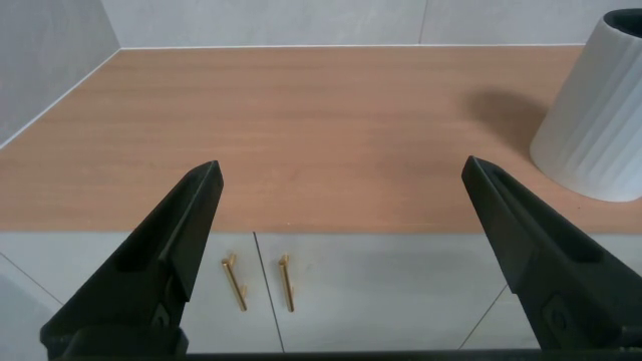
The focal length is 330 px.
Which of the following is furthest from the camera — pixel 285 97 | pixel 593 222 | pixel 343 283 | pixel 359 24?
pixel 359 24

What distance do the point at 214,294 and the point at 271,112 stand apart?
0.344m

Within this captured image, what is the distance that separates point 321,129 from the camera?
22.43 inches

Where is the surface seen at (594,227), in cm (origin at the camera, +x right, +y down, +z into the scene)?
(35.5, 5.6, 41.8)

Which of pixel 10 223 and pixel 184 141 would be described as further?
pixel 184 141

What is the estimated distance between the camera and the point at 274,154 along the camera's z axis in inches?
20.44

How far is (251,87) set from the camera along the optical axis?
0.684m

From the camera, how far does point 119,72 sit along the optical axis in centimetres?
74.1

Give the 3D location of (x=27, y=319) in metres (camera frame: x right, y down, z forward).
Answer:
(-0.529, 0.244, 0.576)

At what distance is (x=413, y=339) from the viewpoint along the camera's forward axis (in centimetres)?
76.5

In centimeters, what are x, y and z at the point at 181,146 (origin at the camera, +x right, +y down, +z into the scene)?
(-23.2, -6.2, 53.6)

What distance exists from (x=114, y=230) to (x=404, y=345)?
669mm

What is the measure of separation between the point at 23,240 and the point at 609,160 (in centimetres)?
77.7

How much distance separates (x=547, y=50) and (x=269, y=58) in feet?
2.361

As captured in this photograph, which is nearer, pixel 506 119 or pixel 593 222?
pixel 593 222

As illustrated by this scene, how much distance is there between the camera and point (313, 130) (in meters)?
0.567

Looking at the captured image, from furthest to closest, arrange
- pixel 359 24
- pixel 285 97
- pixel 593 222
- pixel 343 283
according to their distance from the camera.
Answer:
pixel 359 24
pixel 285 97
pixel 343 283
pixel 593 222

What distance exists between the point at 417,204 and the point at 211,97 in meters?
0.457

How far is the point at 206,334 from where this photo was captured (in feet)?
2.390

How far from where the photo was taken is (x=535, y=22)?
2.650ft

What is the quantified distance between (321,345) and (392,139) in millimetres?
542

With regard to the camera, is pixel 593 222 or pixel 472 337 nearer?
pixel 593 222

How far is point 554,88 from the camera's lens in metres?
0.684
